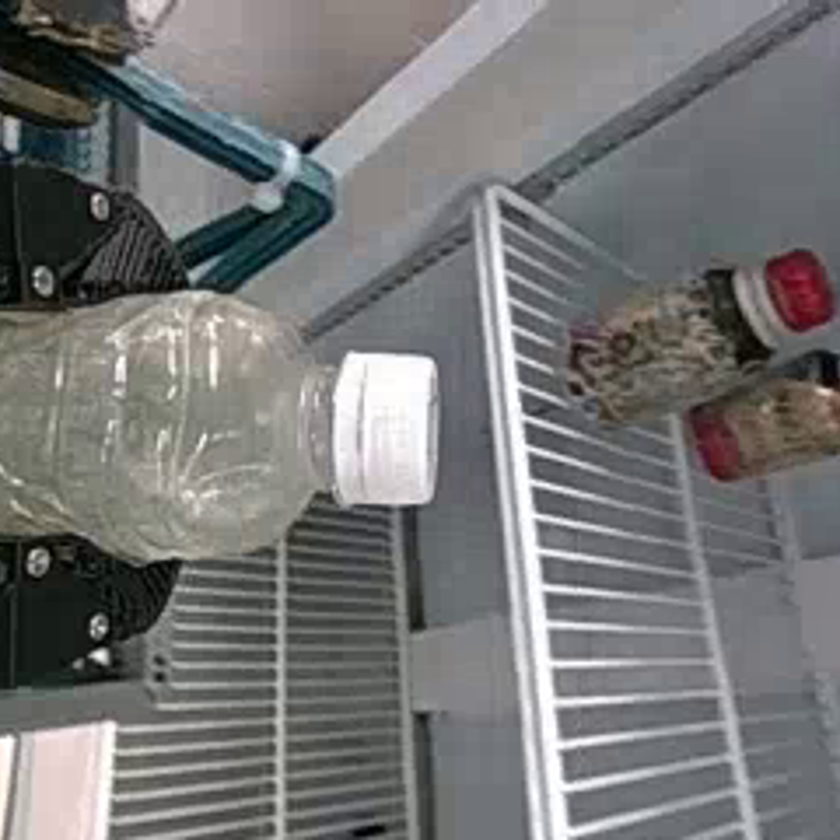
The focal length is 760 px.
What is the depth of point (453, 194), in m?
0.434
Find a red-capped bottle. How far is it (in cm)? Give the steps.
Pixel: (677, 344)
Endpoints: (567, 381), (832, 292)
Size in pixels = sqrt((832 - 567)^2 + (381 - 292)^2) = 280 px
Real size ≈ 13.0 cm
Distance from the camera = focal length * real size / size in pixels = 760 * 13.0 / 280 = 35.3 cm
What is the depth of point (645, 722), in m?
0.630
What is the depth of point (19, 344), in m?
0.132
